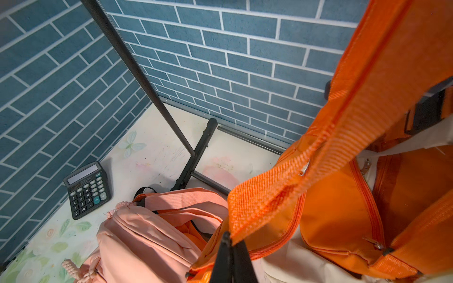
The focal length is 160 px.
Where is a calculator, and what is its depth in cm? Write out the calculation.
Pixel: (87, 184)
Edge pixels: (77, 169), (95, 208)
Span in the image = sqrt((95 - 77)**2 + (208 - 169)**2) = 43 px
Real span ~ 14.6 cm
Distance = focal length * real span / span in the image = 160 * 14.6 / 43 = 54.3 cm
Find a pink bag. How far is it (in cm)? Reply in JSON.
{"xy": [145, 251], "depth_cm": 31.7}
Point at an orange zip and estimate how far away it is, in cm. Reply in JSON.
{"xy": [371, 208], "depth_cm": 29.9}
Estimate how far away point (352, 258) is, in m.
0.236
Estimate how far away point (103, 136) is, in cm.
63.4
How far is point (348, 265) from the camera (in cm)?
24.1
